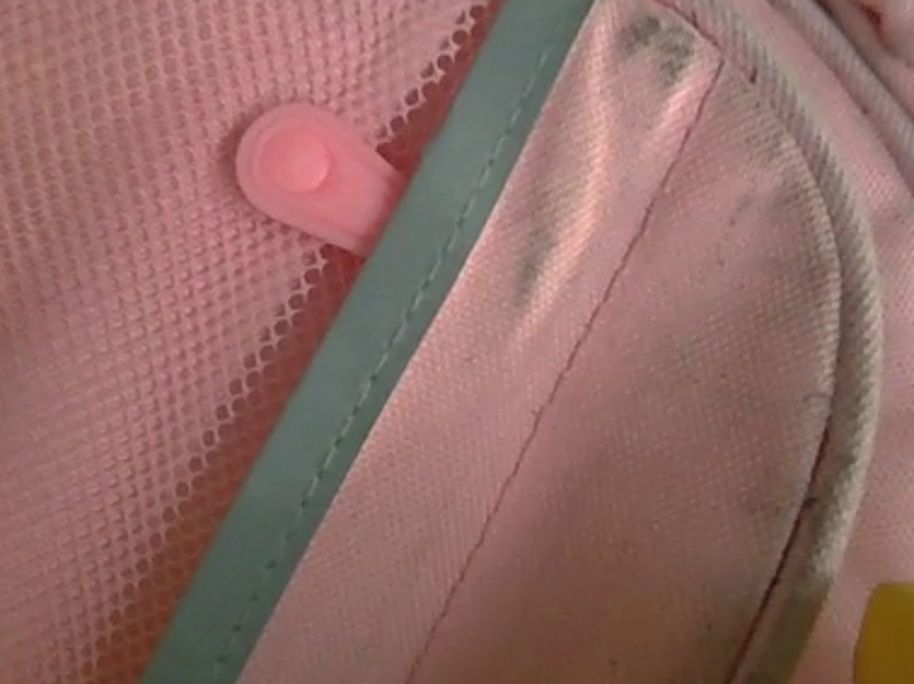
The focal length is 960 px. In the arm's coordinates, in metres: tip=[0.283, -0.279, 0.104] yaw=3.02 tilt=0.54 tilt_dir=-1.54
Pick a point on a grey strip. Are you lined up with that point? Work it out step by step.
Grey strip: pixel (339, 421)
Where the gripper would land: (408, 598)
Error right in the image ≈ -0.008 m
Error up in the image ≈ 0.020 m
Image right, in the arm's axes = (cos(yaw), sin(yaw)) = (cos(3.02), sin(3.02)) = (-0.993, 0.121)
Image up, in the arm's axes = (-sin(yaw), cos(yaw)) = (-0.121, -0.993)
Move = error right * image right + error up * image up = -0.008 * (-0.993, 0.121) + 0.020 * (-0.121, -0.993) = (0.006, -0.021) m
New position = tip + move = (0.283, -0.279) + (0.006, -0.021) = (0.289, -0.300) m
Length of the move = sqrt(0.006^2 + (-0.021)^2) = 0.022 m
Lined up (within 0.02 m)? 0.022 >= 0.02, so no
